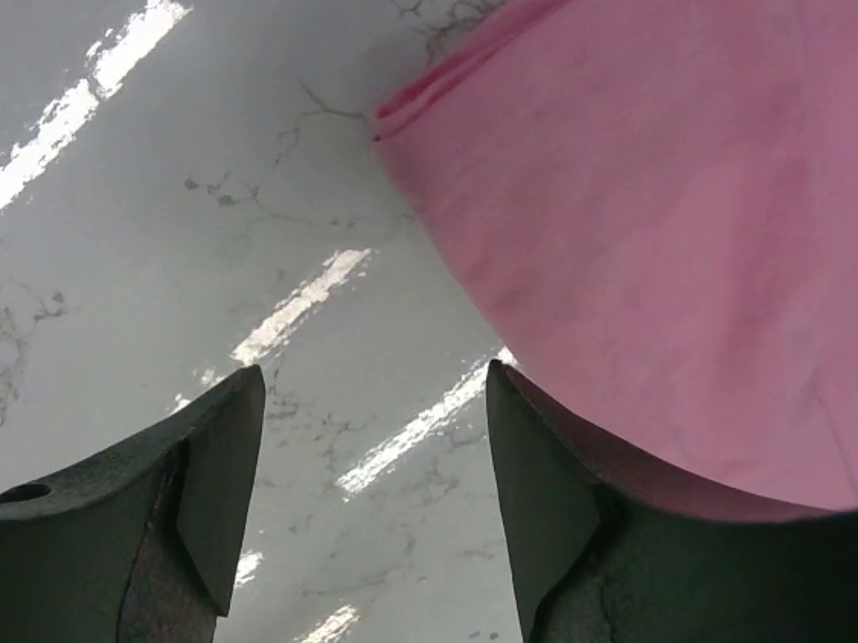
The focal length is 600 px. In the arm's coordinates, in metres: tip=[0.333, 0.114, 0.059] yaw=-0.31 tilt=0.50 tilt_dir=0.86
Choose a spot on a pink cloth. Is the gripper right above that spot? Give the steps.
Pink cloth: at (625, 166)
Going straight down, the gripper lands at: (342, 307)
Error right in the image ≈ 0.092 m
Error up in the image ≈ 0.042 m
Image right, in the arm's axes = (cos(yaw), sin(yaw)) = (cos(-0.31), sin(-0.31)) = (0.952, -0.305)
Image up, in the arm's axes = (-sin(yaw), cos(yaw)) = (0.305, 0.952)
Move = error right · image right + error up · image up = 0.092 · (0.952, -0.305) + 0.042 · (0.305, 0.952) = (0.100, 0.012) m
Target = tip + move = (0.333, 0.114) + (0.100, 0.012) = (0.433, 0.126) m
Length of the move = √(0.100² + 0.012²) = 0.101 m
Lined up (within 0.02 m)? 0.101 ≥ 0.02, so no
